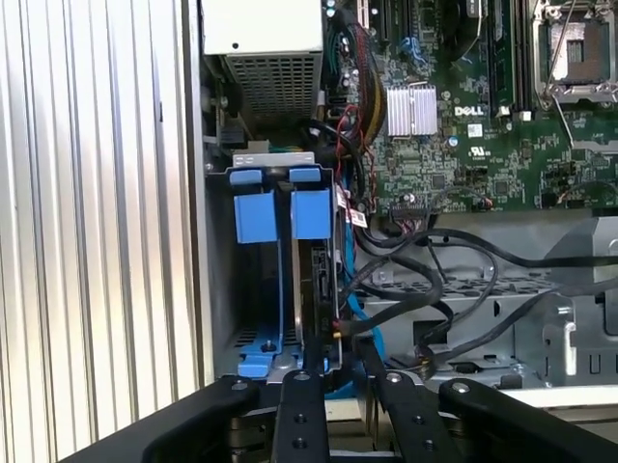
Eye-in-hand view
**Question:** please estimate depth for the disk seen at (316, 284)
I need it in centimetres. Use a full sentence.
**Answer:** Relative to the camera, the disk seen at (316, 284) sits at a depth of 21.2 cm.

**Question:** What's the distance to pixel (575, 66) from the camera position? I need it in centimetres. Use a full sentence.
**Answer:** In camera coordinates, pixel (575, 66) has a depth of 34.8 cm.

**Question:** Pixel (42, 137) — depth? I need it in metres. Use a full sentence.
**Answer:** The z-distance from the camera to pixel (42, 137) is 0.347 m.

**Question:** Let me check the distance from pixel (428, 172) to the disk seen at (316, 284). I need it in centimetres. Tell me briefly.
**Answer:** Straight-line distance, pixel (428, 172) to the disk seen at (316, 284): 19.0 cm.

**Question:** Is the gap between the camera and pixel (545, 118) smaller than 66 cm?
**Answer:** yep

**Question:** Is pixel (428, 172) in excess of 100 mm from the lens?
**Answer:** yep

